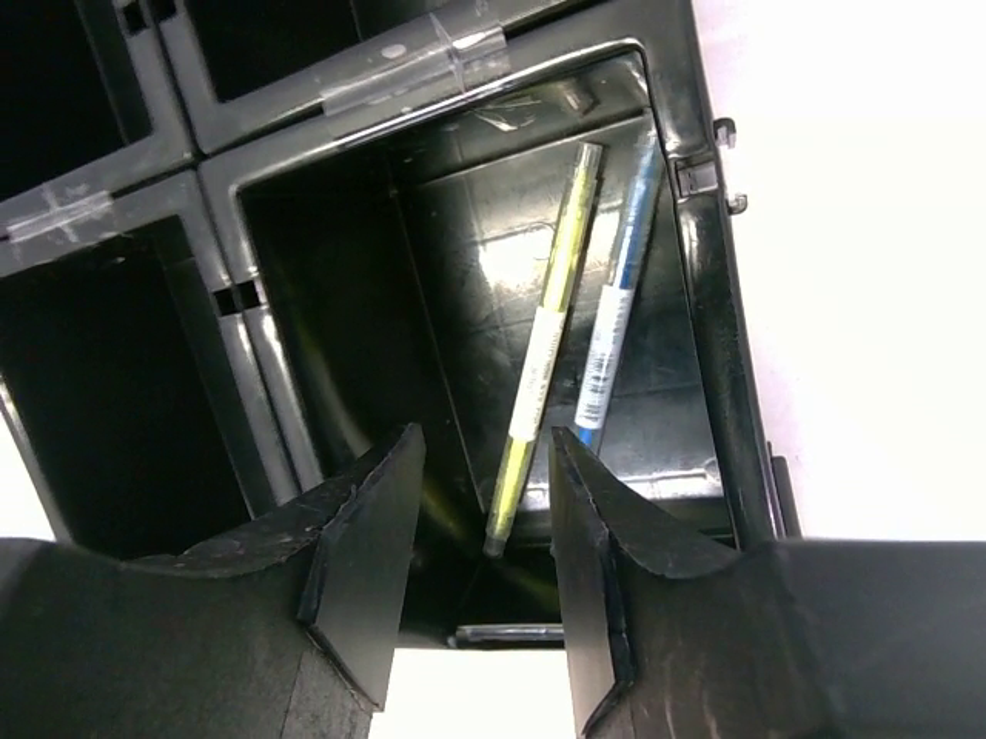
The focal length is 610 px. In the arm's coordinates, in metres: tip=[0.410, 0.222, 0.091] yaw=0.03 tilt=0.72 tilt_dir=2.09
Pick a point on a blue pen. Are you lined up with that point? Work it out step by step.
Blue pen: pixel (641, 193)
Going straight down, the gripper lands at: (566, 374)
Gap right in the picture ≈ 0.024 m
Gap up in the picture ≈ 0.060 m
Picture right, in the arm's axes = (cos(yaw), sin(yaw)) = (cos(0.03), sin(0.03)) = (1.000, 0.030)
Picture up, in the arm's axes = (-sin(yaw), cos(yaw)) = (-0.030, 1.000)
Move = gap right × picture right + gap up × picture up = 0.024 × (1.000, 0.030) + 0.060 × (-0.030, 1.000) = (0.022, 0.061) m
Target = tip + move = (0.410, 0.222) + (0.022, 0.061) = (0.432, 0.283) m
Length of the move = √(0.022² + 0.061²) = 0.065 m
Lined up (within 0.02 m)? 0.065 ≥ 0.02, so no
